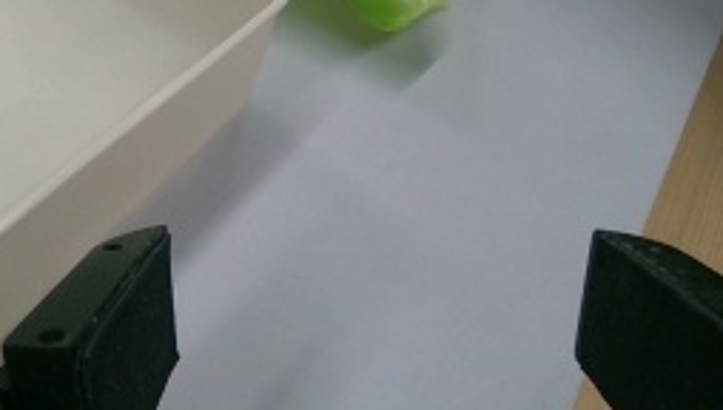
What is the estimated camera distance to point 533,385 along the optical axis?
19.0 centimetres

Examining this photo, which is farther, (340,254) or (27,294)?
(340,254)

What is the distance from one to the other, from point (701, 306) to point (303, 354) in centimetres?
11.6

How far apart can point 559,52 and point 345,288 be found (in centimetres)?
17.7

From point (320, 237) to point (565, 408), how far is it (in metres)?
0.092

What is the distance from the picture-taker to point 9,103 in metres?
0.196

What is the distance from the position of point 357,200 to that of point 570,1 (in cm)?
19.0

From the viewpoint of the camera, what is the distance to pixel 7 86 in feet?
0.657

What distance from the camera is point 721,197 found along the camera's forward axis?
0.999 feet

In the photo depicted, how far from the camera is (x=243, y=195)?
7.96 inches

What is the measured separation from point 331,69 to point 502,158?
76 mm

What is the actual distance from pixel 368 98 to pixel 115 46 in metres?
0.096

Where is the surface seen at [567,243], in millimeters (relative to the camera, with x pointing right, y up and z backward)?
(75, -14, -231)

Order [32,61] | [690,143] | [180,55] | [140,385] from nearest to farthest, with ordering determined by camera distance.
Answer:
1. [140,385]
2. [32,61]
3. [180,55]
4. [690,143]

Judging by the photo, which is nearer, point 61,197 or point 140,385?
point 140,385

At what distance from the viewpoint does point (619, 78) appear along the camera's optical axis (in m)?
0.304

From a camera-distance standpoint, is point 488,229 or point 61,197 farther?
point 488,229

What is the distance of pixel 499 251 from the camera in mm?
219

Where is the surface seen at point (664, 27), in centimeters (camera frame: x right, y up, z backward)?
(15.8, 9.2, -34.4)

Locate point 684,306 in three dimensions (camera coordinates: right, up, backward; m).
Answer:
(0.042, -0.013, -0.082)

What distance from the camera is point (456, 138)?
0.248 m

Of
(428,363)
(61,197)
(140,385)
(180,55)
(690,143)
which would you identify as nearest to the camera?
(140,385)

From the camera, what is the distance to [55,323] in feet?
0.231
